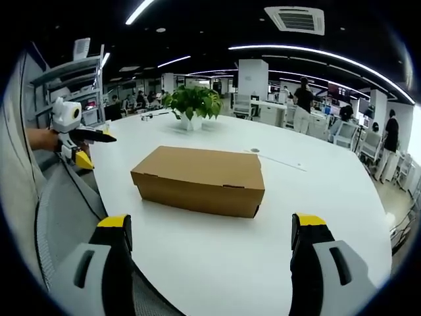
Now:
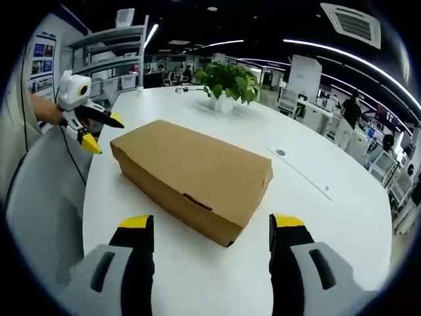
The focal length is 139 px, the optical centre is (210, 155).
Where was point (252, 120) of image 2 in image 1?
[221, 131]
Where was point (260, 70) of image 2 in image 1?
[209, 81]
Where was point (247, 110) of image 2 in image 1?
[214, 124]
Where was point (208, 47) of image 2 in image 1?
[157, 68]
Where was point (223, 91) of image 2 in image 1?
[194, 112]
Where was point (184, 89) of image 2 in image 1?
[150, 116]
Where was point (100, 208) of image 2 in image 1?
[139, 233]
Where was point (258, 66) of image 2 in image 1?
[205, 77]
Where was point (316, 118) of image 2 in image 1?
[272, 113]
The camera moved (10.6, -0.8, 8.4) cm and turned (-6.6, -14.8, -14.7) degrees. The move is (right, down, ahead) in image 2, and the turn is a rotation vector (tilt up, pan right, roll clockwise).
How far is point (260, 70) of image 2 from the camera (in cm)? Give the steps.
Match in image 1: (209, 81)
Lens distortion: too large to triangulate
Estimated depth ≈ 515.7 cm
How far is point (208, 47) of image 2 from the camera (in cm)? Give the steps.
Match in image 1: (157, 68)
Lens distortion: too large to triangulate
Estimated depth ≈ 517.0 cm
